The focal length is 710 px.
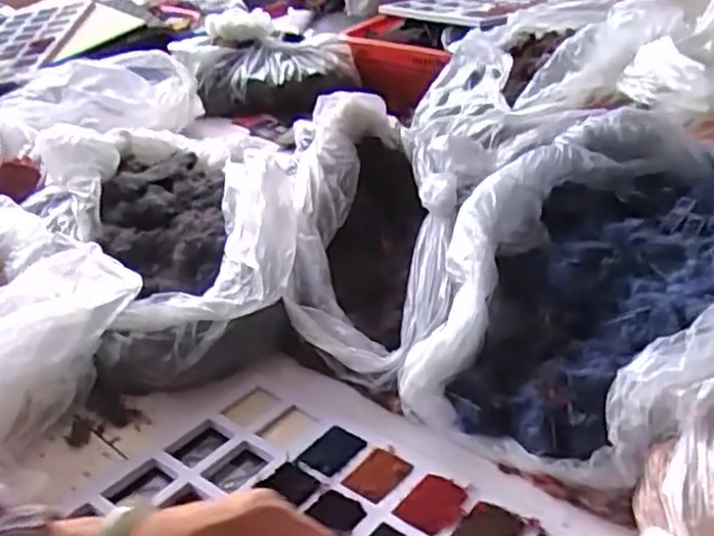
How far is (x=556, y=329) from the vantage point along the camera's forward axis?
0.68 meters

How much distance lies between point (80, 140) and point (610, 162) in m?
0.66

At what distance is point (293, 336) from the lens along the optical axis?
0.76 m

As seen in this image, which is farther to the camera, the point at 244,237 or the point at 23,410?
the point at 244,237

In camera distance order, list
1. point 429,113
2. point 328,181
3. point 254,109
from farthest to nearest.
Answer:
point 254,109 > point 429,113 > point 328,181

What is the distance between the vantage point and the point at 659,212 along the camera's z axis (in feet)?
2.40

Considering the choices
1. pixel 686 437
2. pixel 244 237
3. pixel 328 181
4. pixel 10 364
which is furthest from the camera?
pixel 328 181

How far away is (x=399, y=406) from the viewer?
2.265ft

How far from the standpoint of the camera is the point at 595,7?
1.30 metres

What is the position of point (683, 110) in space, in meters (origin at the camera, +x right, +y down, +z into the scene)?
(0.407, -0.196, 0.883)

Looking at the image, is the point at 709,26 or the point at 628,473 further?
the point at 709,26

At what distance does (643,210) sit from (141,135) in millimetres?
714

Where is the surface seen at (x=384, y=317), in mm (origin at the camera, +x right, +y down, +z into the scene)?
(29, 54, 767)

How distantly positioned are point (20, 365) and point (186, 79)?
88.6 cm

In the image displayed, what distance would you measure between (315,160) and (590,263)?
0.37 meters

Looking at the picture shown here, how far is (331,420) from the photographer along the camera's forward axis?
2.204ft

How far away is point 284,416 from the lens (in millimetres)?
684

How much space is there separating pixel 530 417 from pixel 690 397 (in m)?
0.13

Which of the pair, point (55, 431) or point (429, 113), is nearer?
point (55, 431)

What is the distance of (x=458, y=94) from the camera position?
3.992 feet

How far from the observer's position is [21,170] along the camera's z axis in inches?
40.87

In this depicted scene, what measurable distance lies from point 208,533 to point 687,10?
109.5 cm

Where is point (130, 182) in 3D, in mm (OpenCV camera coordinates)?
(-293, -110, 916)
